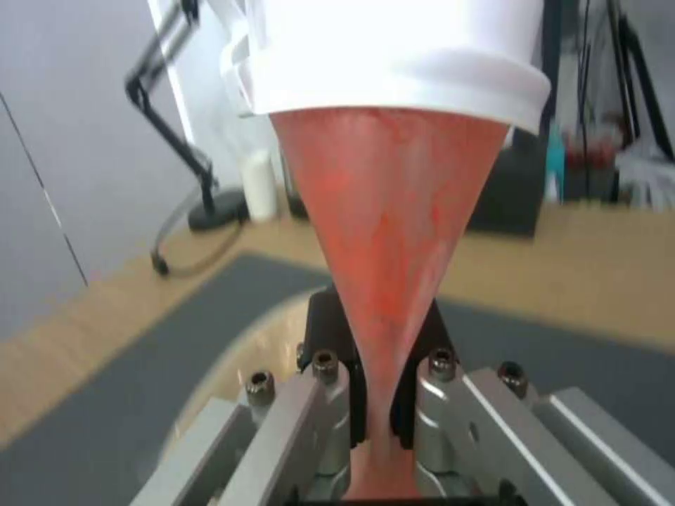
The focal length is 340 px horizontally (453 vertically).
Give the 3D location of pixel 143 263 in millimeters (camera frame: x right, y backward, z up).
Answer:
(-392, -683, -13)

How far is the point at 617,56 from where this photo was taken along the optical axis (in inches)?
76.70

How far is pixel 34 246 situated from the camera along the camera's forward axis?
0.930m

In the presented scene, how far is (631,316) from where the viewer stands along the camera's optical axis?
1.160 feet

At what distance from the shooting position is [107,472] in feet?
1.096

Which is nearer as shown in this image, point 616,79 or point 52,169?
point 52,169

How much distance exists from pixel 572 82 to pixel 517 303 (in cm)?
129.1

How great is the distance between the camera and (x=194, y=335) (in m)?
0.472

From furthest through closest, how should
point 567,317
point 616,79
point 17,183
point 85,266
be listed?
1. point 616,79
2. point 85,266
3. point 17,183
4. point 567,317

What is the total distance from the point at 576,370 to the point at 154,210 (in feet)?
3.699

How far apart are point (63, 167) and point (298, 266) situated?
804 mm

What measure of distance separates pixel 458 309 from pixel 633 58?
2194mm

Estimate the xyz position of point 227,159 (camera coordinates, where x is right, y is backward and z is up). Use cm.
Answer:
(-33.3, -102.5, 21.5)

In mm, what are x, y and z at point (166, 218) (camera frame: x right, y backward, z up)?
(-558, -1104, 88)

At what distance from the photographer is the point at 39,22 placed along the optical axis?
32.86 inches

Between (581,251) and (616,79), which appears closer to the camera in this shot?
(581,251)

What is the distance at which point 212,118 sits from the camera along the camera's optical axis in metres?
0.991

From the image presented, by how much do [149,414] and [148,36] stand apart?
0.904 metres

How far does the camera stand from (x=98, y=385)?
1.419 ft

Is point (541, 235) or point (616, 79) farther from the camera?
point (616, 79)

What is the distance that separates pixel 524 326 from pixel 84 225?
1.132m

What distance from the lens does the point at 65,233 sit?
966 millimetres

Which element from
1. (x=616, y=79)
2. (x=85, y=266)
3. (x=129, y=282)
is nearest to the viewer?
(x=129, y=282)
